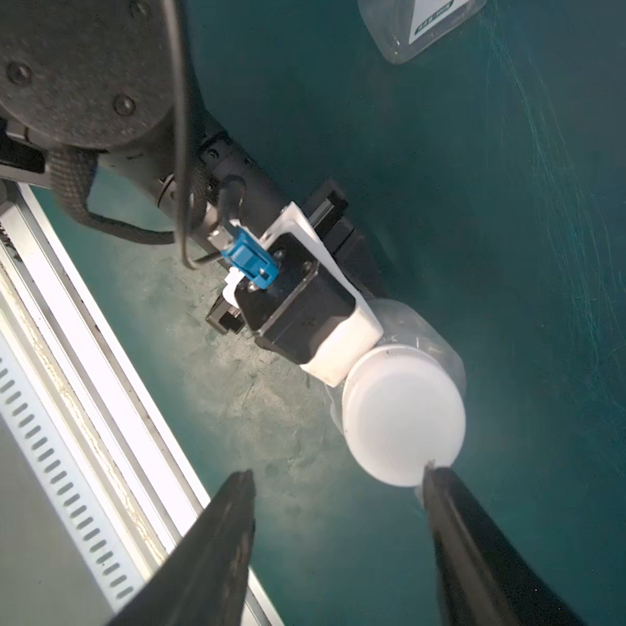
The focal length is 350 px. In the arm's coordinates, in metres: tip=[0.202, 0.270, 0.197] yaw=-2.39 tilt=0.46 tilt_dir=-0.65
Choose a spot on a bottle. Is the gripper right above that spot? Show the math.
Bottle: pixel (407, 24)
Spot straight below the gripper: (345, 428)
Offset right in the image ≈ 0.036 m
Offset up in the image ≈ 0.216 m
Image right, in the arm's axes = (cos(yaw), sin(yaw)) = (cos(-2.39), sin(-2.39)) = (-0.731, -0.683)
Image up, in the arm's axes = (-sin(yaw), cos(yaw)) = (0.683, -0.731)
Move = offset right * image right + offset up * image up = 0.036 * (-0.731, -0.683) + 0.216 * (0.683, -0.731) = (0.121, -0.182) m
Target = tip + move = (0.202, 0.270) + (0.121, -0.182) = (0.323, 0.088) m
Length of the move = sqrt(0.121^2 + (-0.182)^2) = 0.219 m
Lined up (within 0.02 m)? 0.219 >= 0.02, so no
